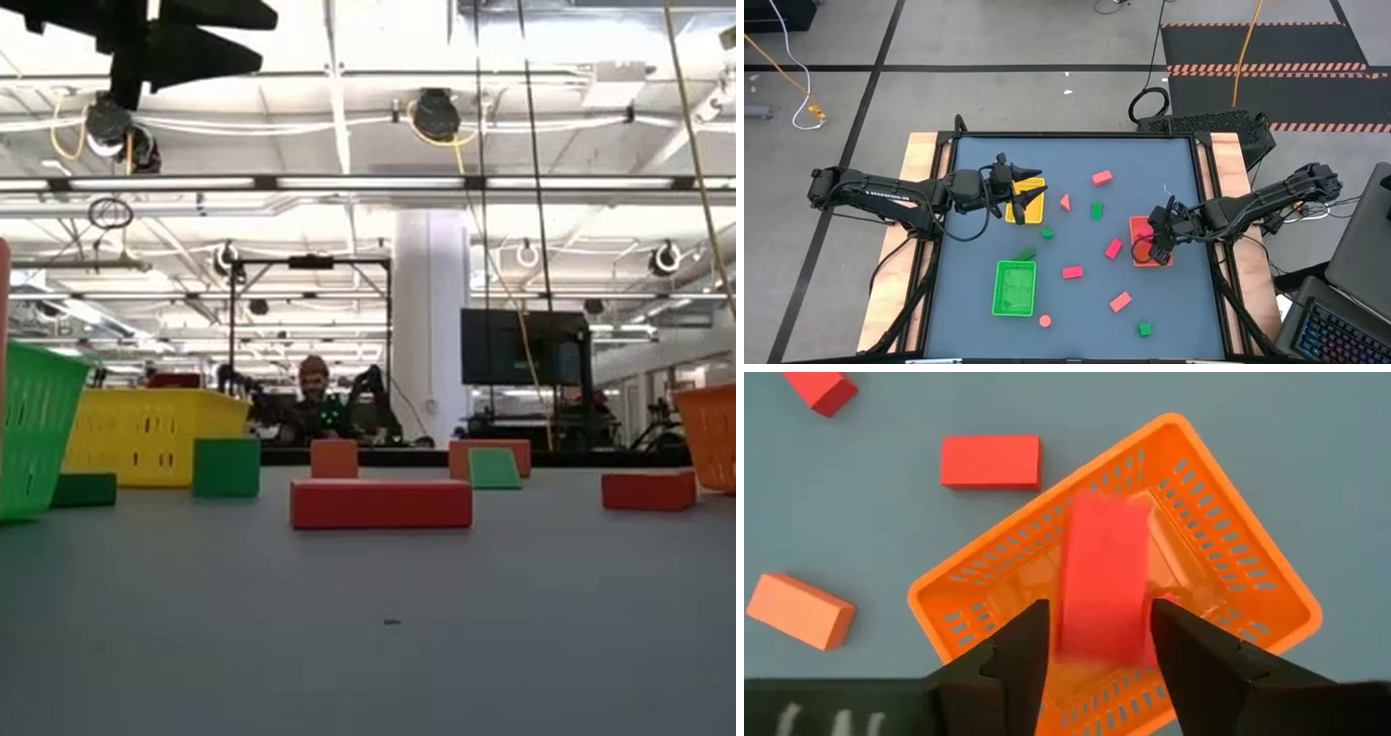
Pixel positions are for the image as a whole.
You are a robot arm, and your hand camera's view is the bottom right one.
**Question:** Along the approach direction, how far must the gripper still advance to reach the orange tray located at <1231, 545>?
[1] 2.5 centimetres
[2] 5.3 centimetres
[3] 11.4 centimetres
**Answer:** 2

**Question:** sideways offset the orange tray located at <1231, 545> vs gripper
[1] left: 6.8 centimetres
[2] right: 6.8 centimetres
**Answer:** 2

